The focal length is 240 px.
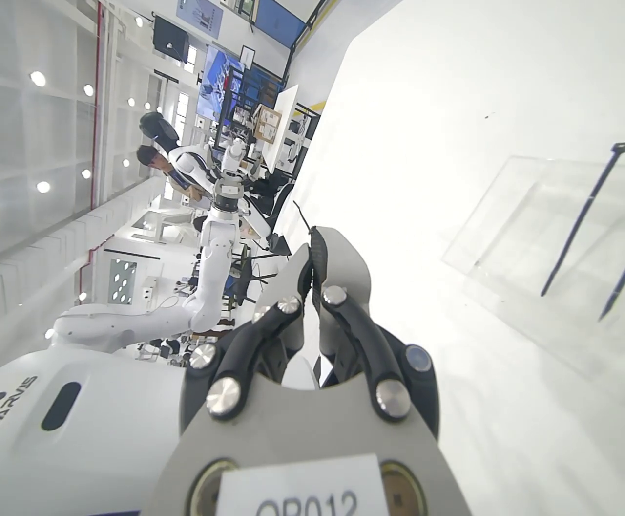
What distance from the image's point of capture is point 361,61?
0.518 meters

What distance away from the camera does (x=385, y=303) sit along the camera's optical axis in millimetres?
287

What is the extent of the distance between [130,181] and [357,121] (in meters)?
6.874

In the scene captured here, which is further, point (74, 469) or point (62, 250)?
point (62, 250)

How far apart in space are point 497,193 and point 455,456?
0.228 metres

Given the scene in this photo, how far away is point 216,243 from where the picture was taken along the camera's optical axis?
0.597 m

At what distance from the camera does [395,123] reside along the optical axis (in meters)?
0.355

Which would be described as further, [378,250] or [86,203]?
[86,203]

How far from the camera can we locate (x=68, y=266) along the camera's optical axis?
399.5cm

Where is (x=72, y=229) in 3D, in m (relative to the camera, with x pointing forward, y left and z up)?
(3.889, 4.394, 0.319)

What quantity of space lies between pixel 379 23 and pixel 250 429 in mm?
709

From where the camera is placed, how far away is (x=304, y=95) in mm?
3317

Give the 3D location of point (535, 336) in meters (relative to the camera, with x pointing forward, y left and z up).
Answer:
(0.156, -0.157, -0.064)

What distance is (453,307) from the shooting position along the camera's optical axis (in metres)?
0.211

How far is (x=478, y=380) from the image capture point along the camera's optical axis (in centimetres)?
17.9

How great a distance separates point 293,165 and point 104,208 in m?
4.494

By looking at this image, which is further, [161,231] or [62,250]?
[161,231]
